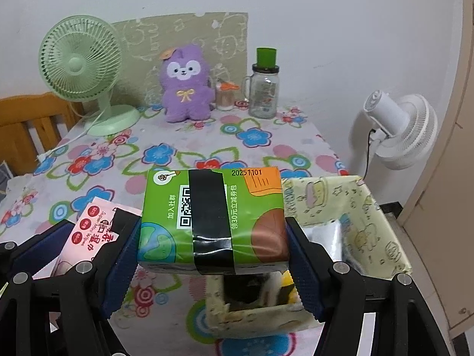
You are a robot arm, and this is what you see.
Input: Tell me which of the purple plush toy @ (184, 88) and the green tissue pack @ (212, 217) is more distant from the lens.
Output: The purple plush toy
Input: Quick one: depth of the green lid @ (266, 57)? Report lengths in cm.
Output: Approx. 53.2 centimeters
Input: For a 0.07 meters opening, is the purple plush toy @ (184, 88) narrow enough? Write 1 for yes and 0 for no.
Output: 0
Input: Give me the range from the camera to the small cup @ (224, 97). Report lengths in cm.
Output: Approx. 64.1 centimeters
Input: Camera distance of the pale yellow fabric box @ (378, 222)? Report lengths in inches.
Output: Approx. 8.2 inches
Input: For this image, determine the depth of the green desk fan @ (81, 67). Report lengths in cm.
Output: Approx. 43.1 centimeters
